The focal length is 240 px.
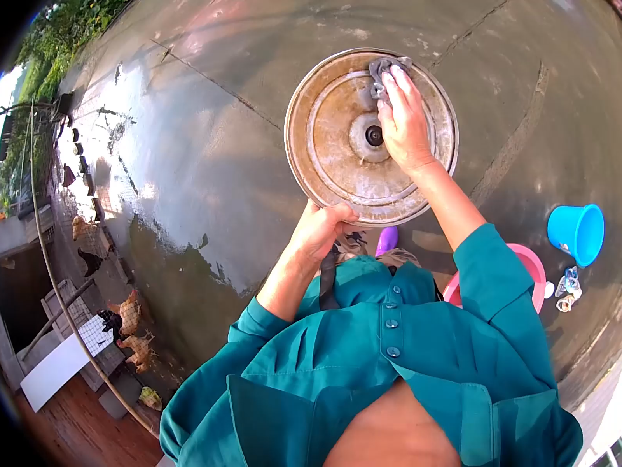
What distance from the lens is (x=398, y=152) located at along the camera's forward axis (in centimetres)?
28.1

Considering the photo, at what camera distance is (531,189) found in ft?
2.911

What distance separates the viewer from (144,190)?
144.9 centimetres

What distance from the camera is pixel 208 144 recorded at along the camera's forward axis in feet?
4.231

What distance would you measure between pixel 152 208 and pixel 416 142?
1749 millimetres

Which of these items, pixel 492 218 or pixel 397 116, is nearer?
pixel 397 116

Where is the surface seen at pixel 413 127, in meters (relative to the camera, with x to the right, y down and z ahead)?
(0.124, -0.132, 0.254)

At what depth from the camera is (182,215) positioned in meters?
1.411

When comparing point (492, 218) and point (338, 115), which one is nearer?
point (338, 115)

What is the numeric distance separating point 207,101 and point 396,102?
4.653 feet

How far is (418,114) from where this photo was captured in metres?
0.256

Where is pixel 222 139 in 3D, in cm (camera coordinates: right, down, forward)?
(-53.1, -54.1, 126.3)

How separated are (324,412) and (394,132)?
303 mm

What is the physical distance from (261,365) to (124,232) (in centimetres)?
205.6

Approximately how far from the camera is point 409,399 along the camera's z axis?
0.490 ft

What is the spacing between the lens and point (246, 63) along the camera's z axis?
1.148 m

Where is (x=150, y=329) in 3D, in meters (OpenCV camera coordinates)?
(-1.594, 0.924, 1.815)

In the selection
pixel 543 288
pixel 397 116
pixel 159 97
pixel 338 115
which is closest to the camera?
pixel 397 116

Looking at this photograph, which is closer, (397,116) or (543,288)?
(397,116)

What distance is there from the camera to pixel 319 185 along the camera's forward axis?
12.63 inches

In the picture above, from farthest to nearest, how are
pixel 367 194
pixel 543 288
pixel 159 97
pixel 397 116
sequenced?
pixel 159 97 → pixel 543 288 → pixel 367 194 → pixel 397 116

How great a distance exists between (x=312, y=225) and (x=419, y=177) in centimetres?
15.1

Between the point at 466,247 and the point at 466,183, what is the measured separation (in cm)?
97.6
